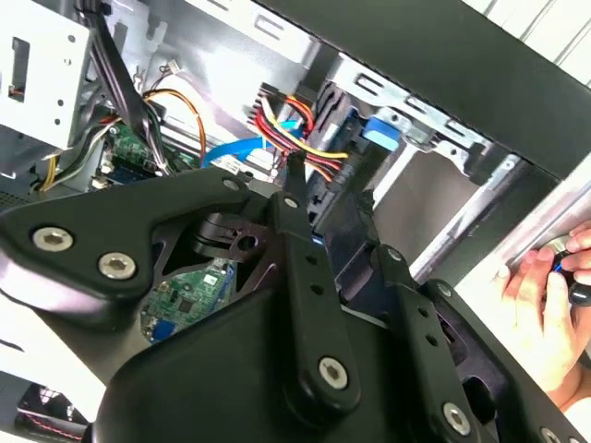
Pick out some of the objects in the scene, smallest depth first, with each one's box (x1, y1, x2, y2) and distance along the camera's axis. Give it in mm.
- blue flat cable: [363, 117, 400, 151], 171 mm
- multicolored wire bundle: [255, 97, 348, 182], 186 mm
- black cable bundle: [74, 0, 174, 174], 188 mm
- blue flat cable: [202, 121, 303, 168], 228 mm
- multicolored wire bundle: [143, 89, 207, 164], 301 mm
- multicolored wire bundle: [39, 156, 57, 192], 330 mm
- green circuit board: [113, 125, 153, 167], 332 mm
- black cable bundle: [55, 126, 102, 183], 337 mm
- green circuit board: [140, 258, 235, 342], 433 mm

